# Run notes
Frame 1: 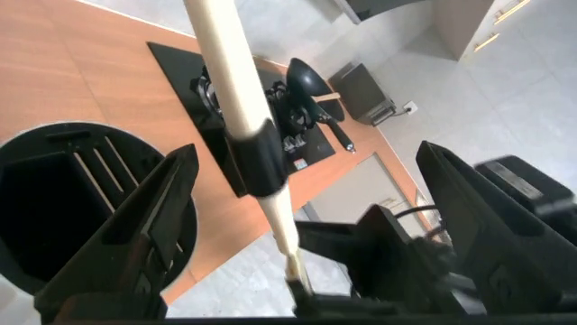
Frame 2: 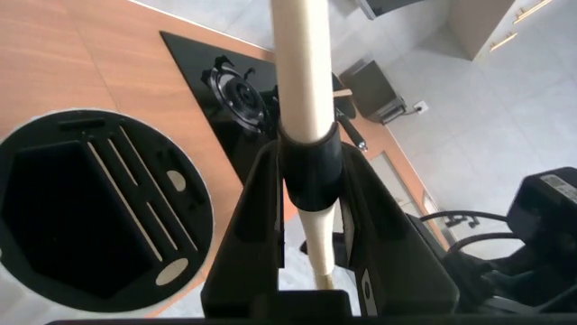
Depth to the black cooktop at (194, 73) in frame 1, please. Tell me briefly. Somewhere near 0.74 m.
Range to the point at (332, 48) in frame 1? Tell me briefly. Looks like 1.44 m.
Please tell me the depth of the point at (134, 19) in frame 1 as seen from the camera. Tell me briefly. That's 0.67 m.
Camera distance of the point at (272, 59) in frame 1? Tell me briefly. The point at (272, 59) in frame 1 sits about 1.23 m away.
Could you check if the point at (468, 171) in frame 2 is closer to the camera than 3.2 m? Yes.
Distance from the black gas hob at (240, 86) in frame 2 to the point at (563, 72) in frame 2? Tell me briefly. ~1.93 m
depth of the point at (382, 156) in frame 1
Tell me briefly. The camera is 1.84 m from the point at (382, 156) in frame 1.
